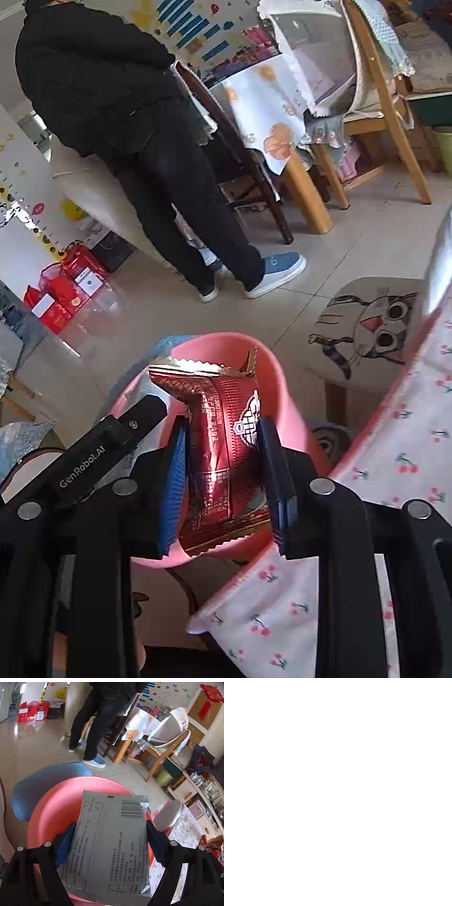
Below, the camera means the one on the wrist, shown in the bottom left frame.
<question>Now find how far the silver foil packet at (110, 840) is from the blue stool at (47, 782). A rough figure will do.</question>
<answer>Best guess: 8 in.</answer>
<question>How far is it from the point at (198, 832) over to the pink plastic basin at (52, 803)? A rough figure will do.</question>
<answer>I get 23 in.</answer>
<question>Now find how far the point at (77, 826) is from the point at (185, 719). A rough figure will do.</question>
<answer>Just about 57 in.</answer>
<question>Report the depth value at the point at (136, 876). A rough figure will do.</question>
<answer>3 in or so.</answer>
